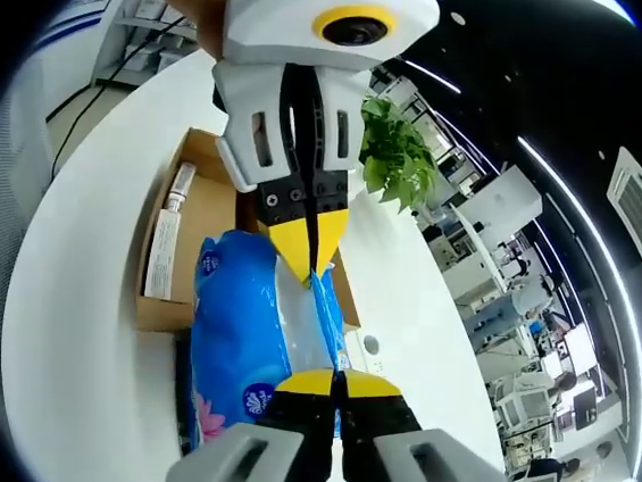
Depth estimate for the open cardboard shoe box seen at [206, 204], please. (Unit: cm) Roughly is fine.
36cm

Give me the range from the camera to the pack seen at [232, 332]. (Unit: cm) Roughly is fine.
11cm

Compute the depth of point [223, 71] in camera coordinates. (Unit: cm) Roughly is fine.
8cm

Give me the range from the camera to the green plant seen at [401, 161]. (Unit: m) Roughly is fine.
0.55m

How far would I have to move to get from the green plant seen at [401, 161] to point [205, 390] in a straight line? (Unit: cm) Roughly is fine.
59cm

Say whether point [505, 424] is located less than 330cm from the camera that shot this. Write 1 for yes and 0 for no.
1

